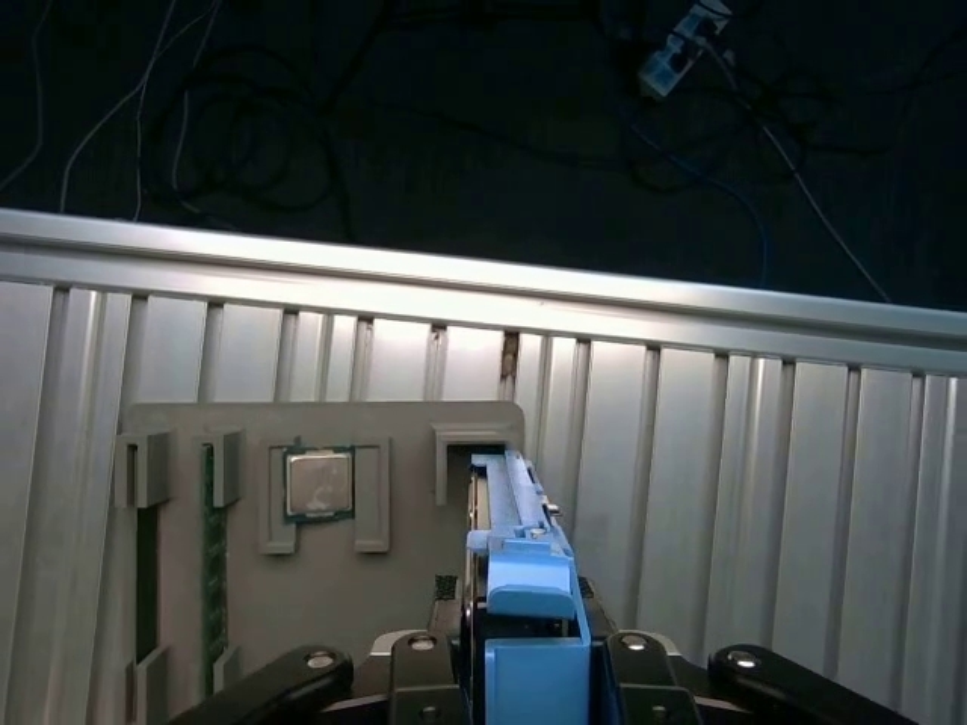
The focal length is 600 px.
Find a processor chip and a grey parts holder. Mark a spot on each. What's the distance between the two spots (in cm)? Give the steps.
Processor chip: pixel (318, 475), depth ≈ 30.4 cm
Grey parts holder: pixel (307, 580), depth ≈ 31.0 cm
Difference across the image ≈ 5.7 cm
Depth difference = 31.0 − 30.4 = 0.6 cm
Total distance = √(difference across the image² + depth difference²) = √(5.7² + 0.6²) = 5.7 cm
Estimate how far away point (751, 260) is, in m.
1.22
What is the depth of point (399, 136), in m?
1.17
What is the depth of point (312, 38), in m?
1.16
